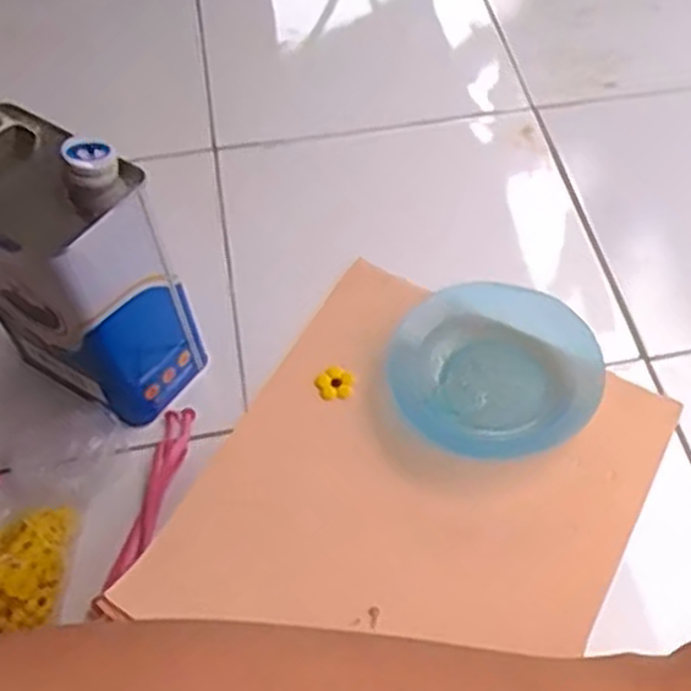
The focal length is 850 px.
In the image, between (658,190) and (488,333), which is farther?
(658,190)

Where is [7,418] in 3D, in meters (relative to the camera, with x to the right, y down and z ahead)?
(-0.319, 0.071, 0.845)

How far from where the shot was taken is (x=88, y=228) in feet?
2.085

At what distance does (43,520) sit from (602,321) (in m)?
0.624

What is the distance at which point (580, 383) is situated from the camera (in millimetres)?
501

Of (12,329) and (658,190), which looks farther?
(658,190)

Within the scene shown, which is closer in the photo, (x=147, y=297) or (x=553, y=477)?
(x=553, y=477)

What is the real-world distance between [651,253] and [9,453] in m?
0.754

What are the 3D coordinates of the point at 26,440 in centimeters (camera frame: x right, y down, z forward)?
(-27.5, 8.4, 76.9)

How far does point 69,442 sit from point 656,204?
2.385ft

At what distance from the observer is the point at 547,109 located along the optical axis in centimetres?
103.6

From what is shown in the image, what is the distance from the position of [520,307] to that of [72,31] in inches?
40.47

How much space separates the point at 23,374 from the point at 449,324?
0.472 m

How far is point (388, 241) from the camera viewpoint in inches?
39.00

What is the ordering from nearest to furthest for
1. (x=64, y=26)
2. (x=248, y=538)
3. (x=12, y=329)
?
(x=248, y=538), (x=12, y=329), (x=64, y=26)

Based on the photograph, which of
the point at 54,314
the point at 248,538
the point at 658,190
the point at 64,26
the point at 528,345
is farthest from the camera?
the point at 64,26

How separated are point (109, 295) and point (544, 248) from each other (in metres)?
0.526

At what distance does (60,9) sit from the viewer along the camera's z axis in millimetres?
1294

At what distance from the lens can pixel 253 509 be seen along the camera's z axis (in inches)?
18.99

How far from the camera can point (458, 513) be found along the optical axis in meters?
0.487

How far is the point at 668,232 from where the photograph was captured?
1.033 metres

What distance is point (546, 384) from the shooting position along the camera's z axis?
512mm

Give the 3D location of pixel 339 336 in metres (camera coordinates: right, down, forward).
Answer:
(-0.003, -0.005, 0.553)
